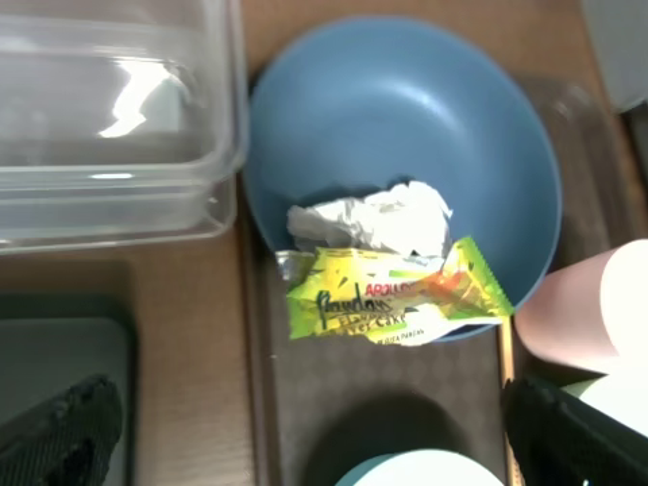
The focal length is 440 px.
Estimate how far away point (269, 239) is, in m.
0.227
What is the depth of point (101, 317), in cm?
23.9
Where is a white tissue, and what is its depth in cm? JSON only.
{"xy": [393, 222], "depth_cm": 25.7}
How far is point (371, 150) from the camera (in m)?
0.302
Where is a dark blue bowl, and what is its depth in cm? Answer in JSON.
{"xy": [386, 107], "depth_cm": 30.8}
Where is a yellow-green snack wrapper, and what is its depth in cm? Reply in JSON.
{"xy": [398, 299], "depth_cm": 23.1}
